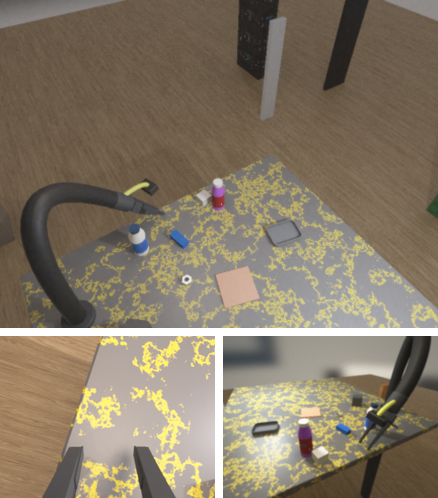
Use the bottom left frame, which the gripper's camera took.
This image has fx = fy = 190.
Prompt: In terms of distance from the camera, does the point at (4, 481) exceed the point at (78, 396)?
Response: Nope.

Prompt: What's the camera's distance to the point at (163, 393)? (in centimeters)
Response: 14.5

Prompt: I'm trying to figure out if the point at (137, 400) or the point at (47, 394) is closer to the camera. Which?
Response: point at (137, 400)

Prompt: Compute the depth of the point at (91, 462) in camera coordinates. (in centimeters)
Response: 12.3

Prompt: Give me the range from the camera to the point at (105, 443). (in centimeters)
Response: 12.8

